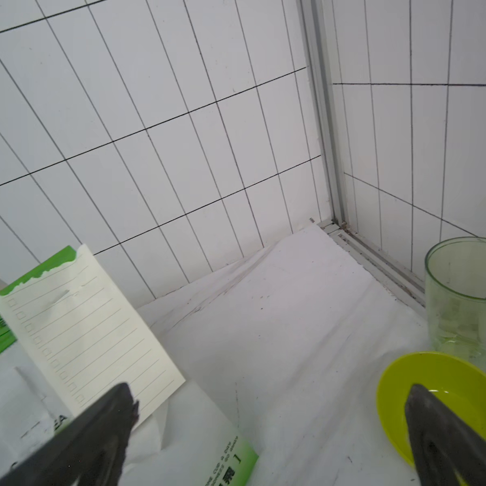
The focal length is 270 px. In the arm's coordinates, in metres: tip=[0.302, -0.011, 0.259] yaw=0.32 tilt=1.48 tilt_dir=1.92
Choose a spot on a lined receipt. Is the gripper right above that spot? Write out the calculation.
Lined receipt: pixel (92, 346)
Going straight down, the gripper lands: below the image
Gap right in the image ≈ -0.157 m
Gap up in the image ≈ 0.085 m
Image right, in the arm's axes = (cos(yaw), sin(yaw)) = (cos(0.32), sin(0.32)) = (0.949, 0.315)
Image up, in the arm's axes = (-sin(yaw), cos(yaw)) = (-0.315, 0.949)
Move = gap right · image right + gap up · image up = -0.157 · (0.949, 0.315) + 0.085 · (-0.315, 0.949) = (-0.176, 0.031) m
Target = tip + move = (0.302, -0.011) + (-0.176, 0.031) = (0.126, 0.020) m
Length of the move = √((-0.176)² + 0.031²) = 0.179 m
Lined up (within 0.02 m)? 0.179 ≥ 0.02, so no
